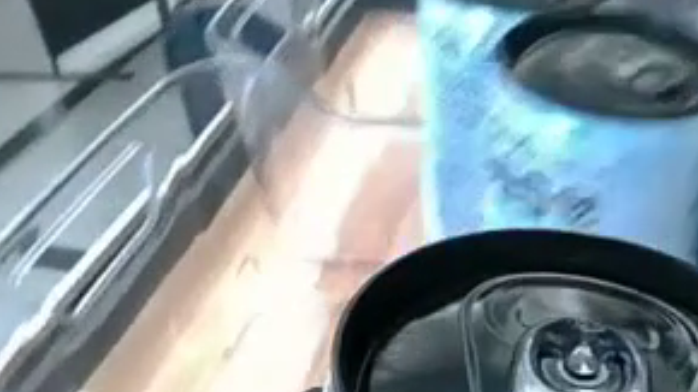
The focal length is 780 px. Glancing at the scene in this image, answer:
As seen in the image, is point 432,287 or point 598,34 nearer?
point 432,287

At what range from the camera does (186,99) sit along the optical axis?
0.485 m

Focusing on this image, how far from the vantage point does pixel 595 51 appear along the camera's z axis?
0.565ft

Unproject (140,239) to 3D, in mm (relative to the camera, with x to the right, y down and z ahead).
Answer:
(-94, 21, 382)

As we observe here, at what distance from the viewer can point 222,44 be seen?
1.448 ft

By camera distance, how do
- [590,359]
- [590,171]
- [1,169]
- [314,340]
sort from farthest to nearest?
[1,169]
[314,340]
[590,171]
[590,359]

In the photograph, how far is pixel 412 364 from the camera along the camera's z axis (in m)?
0.087

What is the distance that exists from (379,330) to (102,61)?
8.822ft

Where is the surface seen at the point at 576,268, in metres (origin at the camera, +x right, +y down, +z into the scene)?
(0.030, 0.009, 0.098)

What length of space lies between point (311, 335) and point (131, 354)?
2.90 inches

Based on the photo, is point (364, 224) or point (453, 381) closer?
point (453, 381)

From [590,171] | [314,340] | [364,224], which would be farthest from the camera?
[364,224]

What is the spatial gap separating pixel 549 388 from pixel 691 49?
11.7cm

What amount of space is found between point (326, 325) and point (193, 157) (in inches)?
5.22

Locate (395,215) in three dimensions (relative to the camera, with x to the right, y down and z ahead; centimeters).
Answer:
(2.5, 1.0, 40.2)

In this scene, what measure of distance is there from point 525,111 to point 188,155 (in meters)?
0.286

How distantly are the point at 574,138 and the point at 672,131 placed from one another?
0.020m

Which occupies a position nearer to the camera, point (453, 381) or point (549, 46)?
point (453, 381)

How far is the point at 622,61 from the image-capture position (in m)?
0.168

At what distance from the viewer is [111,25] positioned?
2.859m

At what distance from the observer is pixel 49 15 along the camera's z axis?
2531 millimetres

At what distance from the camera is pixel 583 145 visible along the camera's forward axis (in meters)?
0.157

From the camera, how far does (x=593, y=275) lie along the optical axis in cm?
9.8
